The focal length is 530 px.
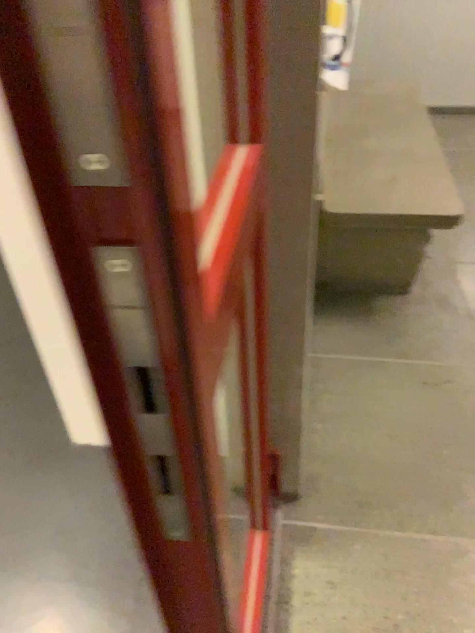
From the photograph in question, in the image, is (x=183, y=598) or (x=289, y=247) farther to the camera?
(x=289, y=247)

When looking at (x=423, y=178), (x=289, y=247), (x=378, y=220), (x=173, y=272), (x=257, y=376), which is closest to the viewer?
(x=173, y=272)

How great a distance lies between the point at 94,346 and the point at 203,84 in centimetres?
62

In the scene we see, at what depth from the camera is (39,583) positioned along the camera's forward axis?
137cm

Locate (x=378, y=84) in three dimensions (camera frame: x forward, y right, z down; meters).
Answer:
(3.19, 0.85, -1.35)

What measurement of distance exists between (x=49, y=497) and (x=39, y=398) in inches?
16.8

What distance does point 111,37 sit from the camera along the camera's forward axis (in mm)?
250

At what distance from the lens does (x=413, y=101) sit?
9.48ft

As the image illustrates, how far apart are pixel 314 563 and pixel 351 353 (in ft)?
2.74

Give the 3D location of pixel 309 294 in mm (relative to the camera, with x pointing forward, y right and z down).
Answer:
(2156, 295, -63)

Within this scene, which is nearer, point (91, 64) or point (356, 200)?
point (91, 64)

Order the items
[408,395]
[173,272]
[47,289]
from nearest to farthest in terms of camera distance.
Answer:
1. [173,272]
2. [47,289]
3. [408,395]

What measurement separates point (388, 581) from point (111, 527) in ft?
2.45

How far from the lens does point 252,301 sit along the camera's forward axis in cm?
105

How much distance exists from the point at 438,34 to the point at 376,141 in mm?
1874

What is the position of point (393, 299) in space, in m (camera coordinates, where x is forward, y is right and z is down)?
(2.25, 0.66, -0.04)

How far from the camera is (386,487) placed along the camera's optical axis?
154 centimetres

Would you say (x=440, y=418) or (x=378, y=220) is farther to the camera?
(x=378, y=220)

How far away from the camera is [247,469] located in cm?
121

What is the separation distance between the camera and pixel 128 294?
0.34 metres

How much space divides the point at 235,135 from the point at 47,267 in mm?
742

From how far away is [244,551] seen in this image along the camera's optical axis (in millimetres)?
1293

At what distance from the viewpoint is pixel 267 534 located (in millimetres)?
1409
